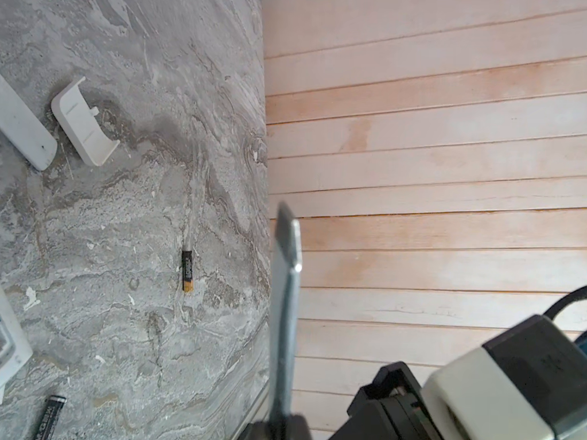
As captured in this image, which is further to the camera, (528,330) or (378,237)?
(378,237)

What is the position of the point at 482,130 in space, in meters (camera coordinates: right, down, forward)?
(0.343, -0.152, 0.722)

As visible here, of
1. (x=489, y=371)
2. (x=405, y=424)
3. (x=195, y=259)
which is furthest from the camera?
(x=195, y=259)

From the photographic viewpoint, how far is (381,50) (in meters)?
0.75

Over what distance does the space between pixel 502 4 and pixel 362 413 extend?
749 mm

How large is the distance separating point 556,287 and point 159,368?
0.69 metres

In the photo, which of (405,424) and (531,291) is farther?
(531,291)

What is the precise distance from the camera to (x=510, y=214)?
0.72 meters

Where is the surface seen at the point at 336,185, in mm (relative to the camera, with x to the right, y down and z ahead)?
(85, -64, 791)

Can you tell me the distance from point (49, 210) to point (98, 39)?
0.14 metres

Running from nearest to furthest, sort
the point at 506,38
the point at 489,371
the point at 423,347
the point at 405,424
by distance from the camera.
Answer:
the point at 489,371 < the point at 405,424 < the point at 506,38 < the point at 423,347

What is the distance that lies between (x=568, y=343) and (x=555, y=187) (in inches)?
27.31

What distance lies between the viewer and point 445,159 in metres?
0.74

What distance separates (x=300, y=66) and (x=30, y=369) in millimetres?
687

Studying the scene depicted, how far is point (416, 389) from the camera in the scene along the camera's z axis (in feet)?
0.66

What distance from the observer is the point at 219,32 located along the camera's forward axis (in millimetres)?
540

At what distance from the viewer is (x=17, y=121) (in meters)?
0.23

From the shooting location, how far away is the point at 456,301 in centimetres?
75.7

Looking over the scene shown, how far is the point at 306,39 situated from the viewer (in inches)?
30.61

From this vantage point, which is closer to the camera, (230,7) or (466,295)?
(230,7)

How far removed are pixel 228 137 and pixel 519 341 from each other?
19.33 inches

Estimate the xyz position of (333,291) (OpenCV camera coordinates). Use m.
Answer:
(0.081, 0.141, 0.810)

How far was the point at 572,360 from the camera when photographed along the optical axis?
123 millimetres
